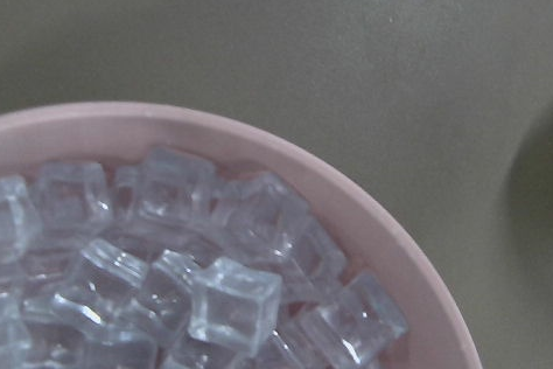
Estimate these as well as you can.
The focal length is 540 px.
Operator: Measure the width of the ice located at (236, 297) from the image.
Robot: Approx. 27 millimetres.
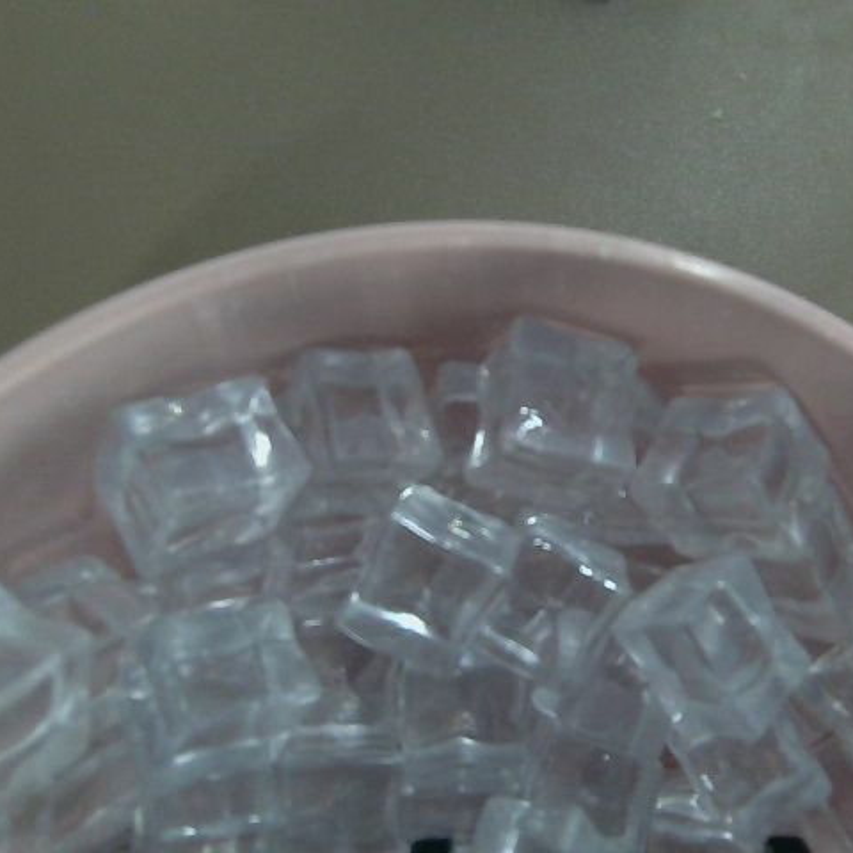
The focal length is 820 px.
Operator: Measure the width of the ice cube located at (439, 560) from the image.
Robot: Approx. 22 millimetres.
